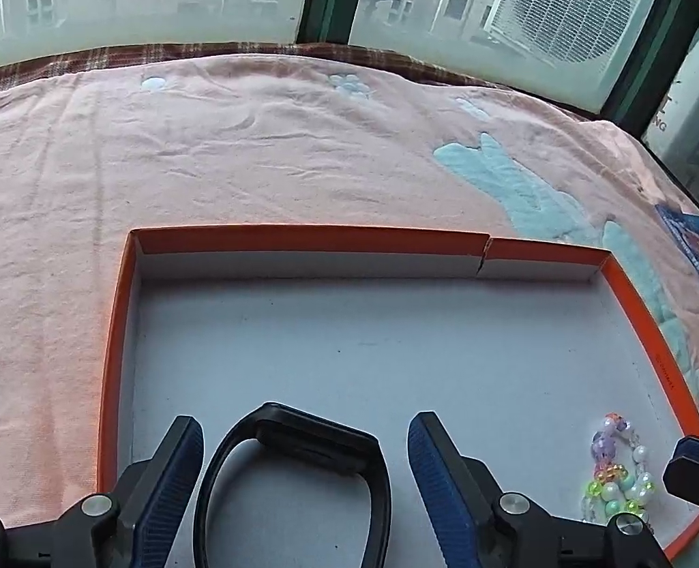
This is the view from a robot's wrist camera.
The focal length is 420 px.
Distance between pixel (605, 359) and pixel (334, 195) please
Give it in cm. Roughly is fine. They're about 20 centimetres apart.
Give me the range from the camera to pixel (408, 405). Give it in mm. The camera is 175 millimetres from pixel (408, 405).
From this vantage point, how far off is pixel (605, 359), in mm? Maybe 228 millimetres.
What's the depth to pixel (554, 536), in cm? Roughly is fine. Somewhere near 7 centimetres.
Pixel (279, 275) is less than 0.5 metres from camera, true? yes
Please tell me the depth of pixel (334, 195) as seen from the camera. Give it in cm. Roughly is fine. 26 centimetres from the camera.
